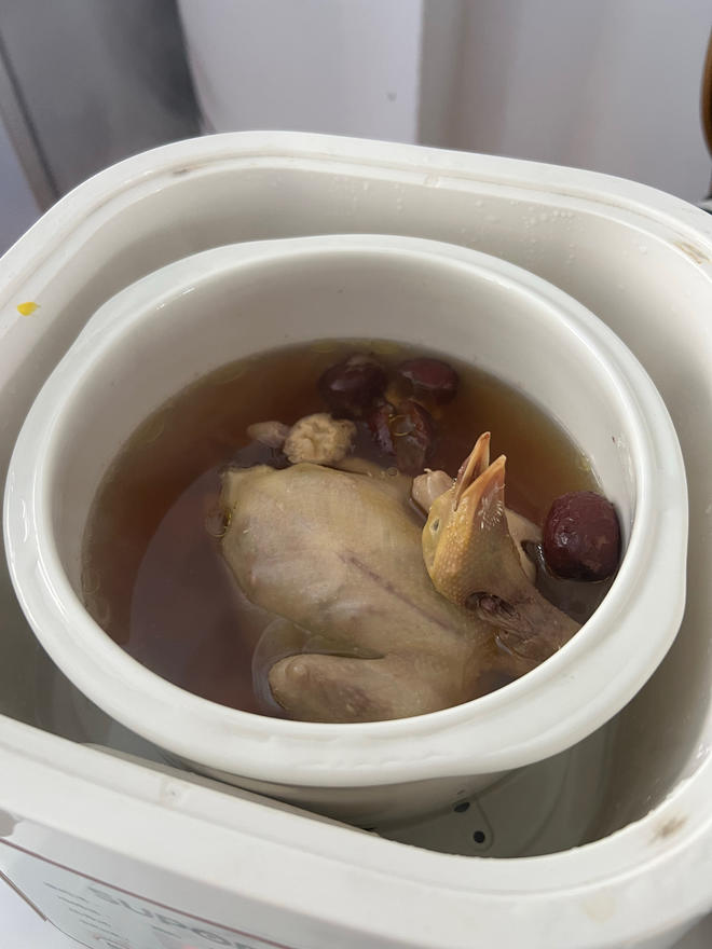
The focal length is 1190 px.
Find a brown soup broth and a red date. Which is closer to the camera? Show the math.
Brown soup broth: at (181, 509), depth ≈ 33.1 cm
Red date: at (582, 537), depth ≈ 29.2 cm
Compare the depths: 29.2 < 33.1
Closer: red date
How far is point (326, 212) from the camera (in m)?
0.337
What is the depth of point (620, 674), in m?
0.248
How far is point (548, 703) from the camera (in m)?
0.245
